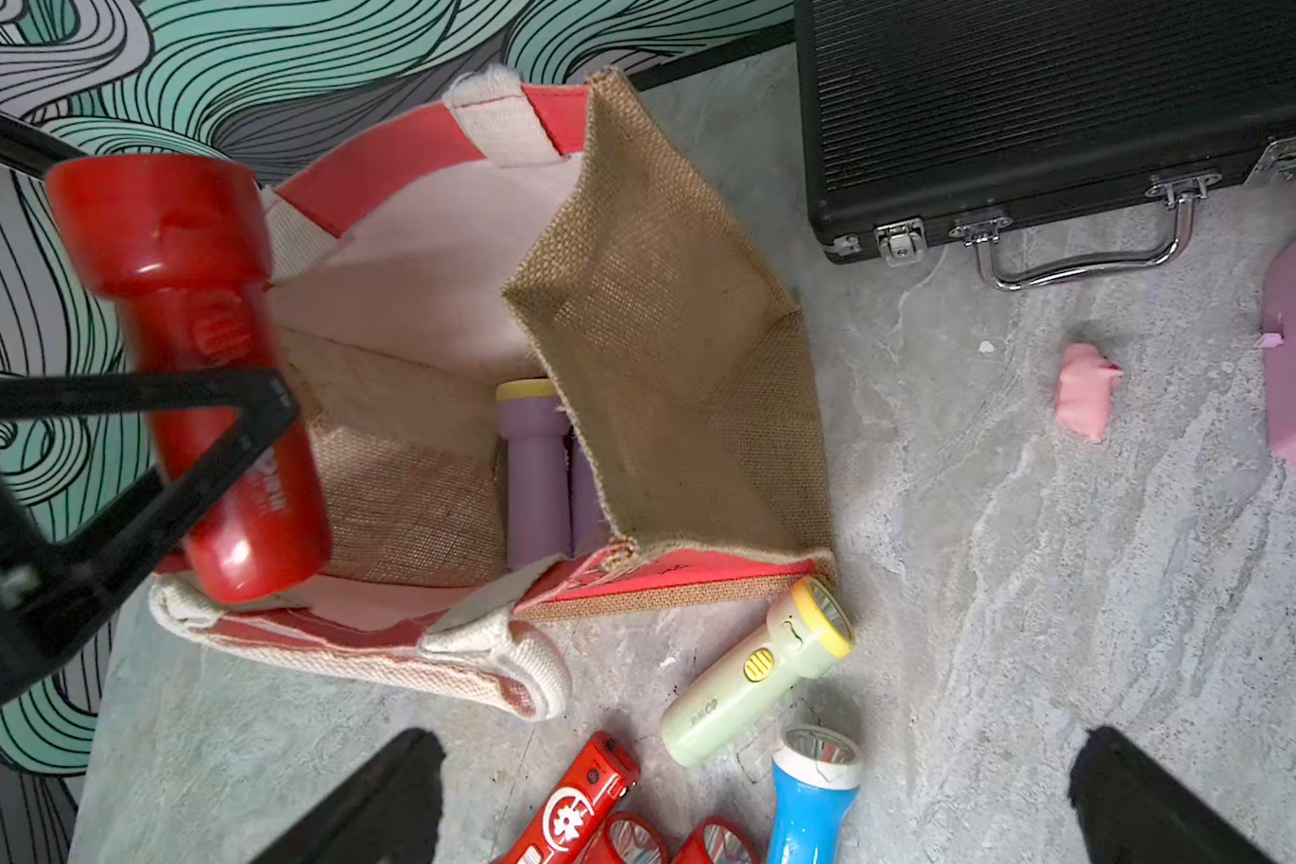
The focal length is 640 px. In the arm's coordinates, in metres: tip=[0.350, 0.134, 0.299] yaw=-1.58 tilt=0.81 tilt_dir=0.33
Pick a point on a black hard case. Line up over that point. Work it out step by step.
Black hard case: at (1070, 33)
Spot straight below the gripper: (914, 653)
Gap right in the picture ≈ 0.111 m
Gap up in the picture ≈ 0.310 m
Picture right, in the arm's axes = (cos(yaw), sin(yaw)) = (cos(-1.58), sin(-1.58)) = (-0.009, -1.000)
Picture up, in the arm's axes = (-sin(yaw), cos(yaw)) = (1.000, -0.009)
Move = gap right × picture right + gap up × picture up = 0.111 × (-0.009, -1.000) + 0.310 × (1.000, -0.009) = (0.309, -0.114) m
New position = tip + move = (0.350, 0.134) + (0.309, -0.114) = (0.659, 0.020) m
Length of the move = √(0.309² + (-0.114)²) = 0.329 m
Already lined up (within 0.02 m)? 0.329 ≥ 0.02, so no
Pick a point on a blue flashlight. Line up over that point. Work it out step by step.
Blue flashlight: at (818, 766)
Spot straight below the gripper: (914, 653)
Gap right in the picture ≈ -0.048 m
Gap up in the picture ≈ -0.050 m
Picture right, in the arm's axes = (cos(yaw), sin(yaw)) = (cos(-1.58), sin(-1.58)) = (-0.009, -1.000)
Picture up, in the arm's axes = (-sin(yaw), cos(yaw)) = (1.000, -0.009)
Move = gap right × picture right + gap up × picture up = -0.048 × (-0.009, -1.000) + (-0.050) × (1.000, -0.009) = (-0.050, 0.048) m
New position = tip + move = (0.350, 0.134) + (-0.050, 0.048) = (0.300, 0.182) m
Length of the move = √((-0.050)² + 0.048²) = 0.069 m
Already lined up (within 0.02 m)? 0.069 ≥ 0.02, so no
